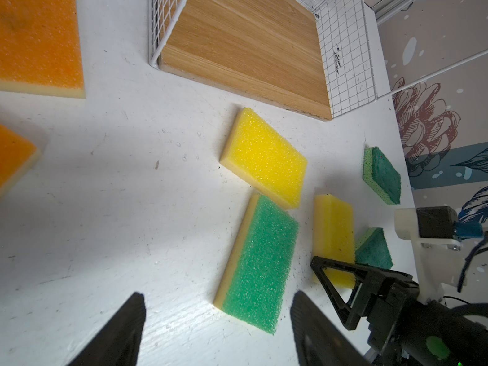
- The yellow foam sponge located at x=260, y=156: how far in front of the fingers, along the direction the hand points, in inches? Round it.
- ~6 inches
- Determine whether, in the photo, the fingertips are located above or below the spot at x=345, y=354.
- above
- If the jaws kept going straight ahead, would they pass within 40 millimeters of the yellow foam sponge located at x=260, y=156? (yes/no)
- no
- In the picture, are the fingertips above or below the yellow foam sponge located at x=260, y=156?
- below
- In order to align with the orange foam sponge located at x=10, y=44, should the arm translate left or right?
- left
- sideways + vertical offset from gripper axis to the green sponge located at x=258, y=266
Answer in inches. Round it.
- right 2 inches, down 3 inches
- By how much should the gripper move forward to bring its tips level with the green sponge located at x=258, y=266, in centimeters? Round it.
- ~9 centimeters
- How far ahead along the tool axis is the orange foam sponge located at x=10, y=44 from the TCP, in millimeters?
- ~95 millimeters
